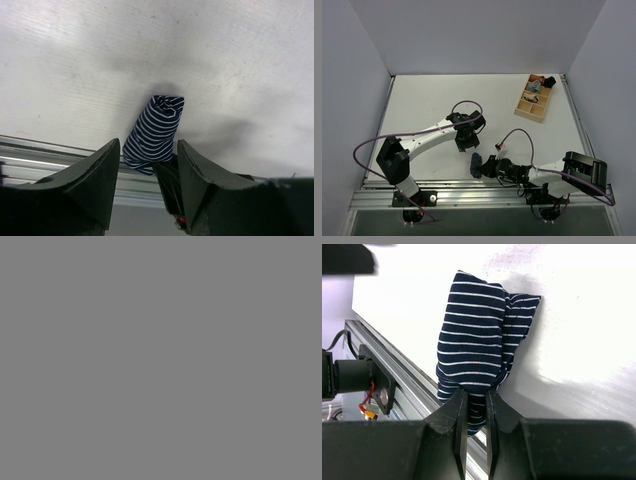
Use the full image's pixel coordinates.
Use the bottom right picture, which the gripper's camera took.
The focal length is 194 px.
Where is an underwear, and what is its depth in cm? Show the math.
Position in the image: (473, 337)
Edge pixels: (437, 342), (510, 368)
Apparent span = √((510 - 437)² + (368 - 342)²) = 77 px
Actual span ≈ 5.6 cm
Depth = focal length · actual span / apparent span = 194 · 5.6 / 77 = 14.1 cm
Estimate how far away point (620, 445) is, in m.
0.031
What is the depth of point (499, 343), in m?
0.130
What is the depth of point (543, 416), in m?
0.138
